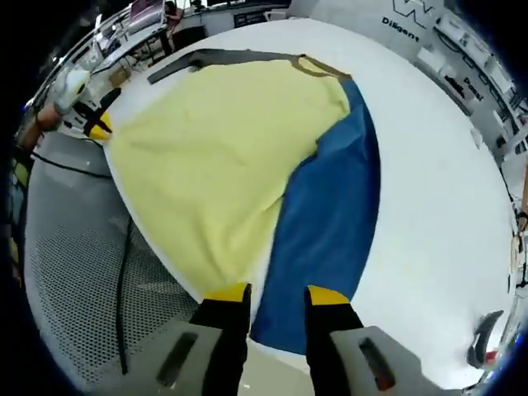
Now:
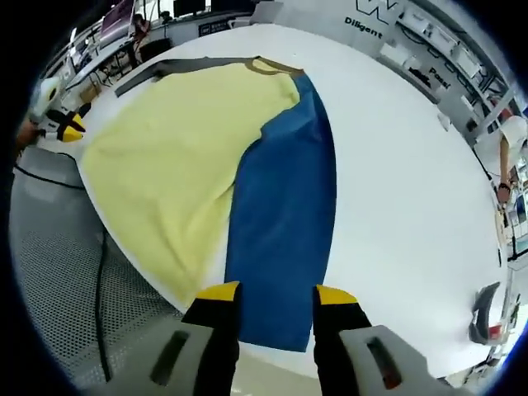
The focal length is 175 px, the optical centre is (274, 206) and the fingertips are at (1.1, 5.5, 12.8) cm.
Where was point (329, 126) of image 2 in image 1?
[377, 142]
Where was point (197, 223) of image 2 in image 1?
[241, 234]
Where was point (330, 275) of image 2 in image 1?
[360, 290]
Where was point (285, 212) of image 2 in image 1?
[330, 228]
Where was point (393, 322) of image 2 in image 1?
[401, 335]
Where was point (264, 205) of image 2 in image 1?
[310, 220]
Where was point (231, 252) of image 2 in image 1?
[273, 264]
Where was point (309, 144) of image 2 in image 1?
[358, 161]
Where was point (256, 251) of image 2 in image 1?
[297, 263]
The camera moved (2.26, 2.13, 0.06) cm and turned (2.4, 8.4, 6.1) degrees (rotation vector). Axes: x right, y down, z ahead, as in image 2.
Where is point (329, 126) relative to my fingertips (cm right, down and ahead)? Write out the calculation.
In image 1: (377, 142)
Lens distortion: too large to triangulate
Estimated depth ~ 22.7 cm
Right of the camera ~ 8.1 cm
Down from the camera ~ -11.7 cm
Offset = (right, down, depth) - fingertips = (8.1, -11.7, 22.7) - (1.1, 5.5, 12.8) = (7.0, -17.2, 9.9) cm
Between the fingers? no
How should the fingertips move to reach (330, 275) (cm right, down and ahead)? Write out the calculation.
In image 1: (360, 290)
Lens distortion: too large to triangulate
Estimated depth ~ 16.0 cm
Right of the camera ~ 5.7 cm
Down from the camera ~ 7.0 cm
Offset = (right, down, depth) - fingertips = (5.7, 7.0, 16.0) - (1.1, 5.5, 12.8) = (4.6, 1.5, 3.2) cm
Between the fingers? no
